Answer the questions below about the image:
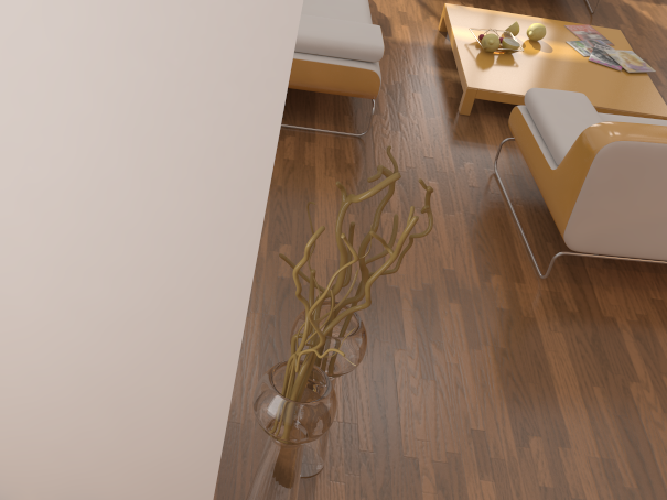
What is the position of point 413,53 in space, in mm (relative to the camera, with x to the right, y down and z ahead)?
(426, -1047, 5215)

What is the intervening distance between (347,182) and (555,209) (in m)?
0.86

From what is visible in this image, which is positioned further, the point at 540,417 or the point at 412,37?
the point at 412,37

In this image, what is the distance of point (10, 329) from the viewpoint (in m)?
2.17

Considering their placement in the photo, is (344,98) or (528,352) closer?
(528,352)

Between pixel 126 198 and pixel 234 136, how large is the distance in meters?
0.27

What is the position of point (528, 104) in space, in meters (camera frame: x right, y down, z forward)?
(0.80, -0.60, 4.10)

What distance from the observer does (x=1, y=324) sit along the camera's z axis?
85.0 inches

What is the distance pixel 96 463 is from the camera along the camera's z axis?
2440mm

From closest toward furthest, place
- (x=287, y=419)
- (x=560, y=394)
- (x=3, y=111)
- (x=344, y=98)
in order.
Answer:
(x=3, y=111)
(x=287, y=419)
(x=560, y=394)
(x=344, y=98)

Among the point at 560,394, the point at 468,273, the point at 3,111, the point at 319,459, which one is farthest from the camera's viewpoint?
the point at 468,273

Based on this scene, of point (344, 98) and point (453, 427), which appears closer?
point (453, 427)

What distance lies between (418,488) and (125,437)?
3.01ft

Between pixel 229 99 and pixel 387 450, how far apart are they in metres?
1.47

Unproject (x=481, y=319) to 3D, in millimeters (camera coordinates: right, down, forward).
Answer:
(518, 245, 3528)

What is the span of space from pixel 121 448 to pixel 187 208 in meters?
0.76

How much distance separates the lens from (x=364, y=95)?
14.1ft

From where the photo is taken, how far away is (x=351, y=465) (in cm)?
288

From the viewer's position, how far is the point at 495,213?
410 cm

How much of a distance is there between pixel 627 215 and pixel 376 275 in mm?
1706

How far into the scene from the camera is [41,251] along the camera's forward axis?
2037mm

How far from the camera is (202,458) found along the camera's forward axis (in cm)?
243

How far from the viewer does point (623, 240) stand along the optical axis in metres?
3.66
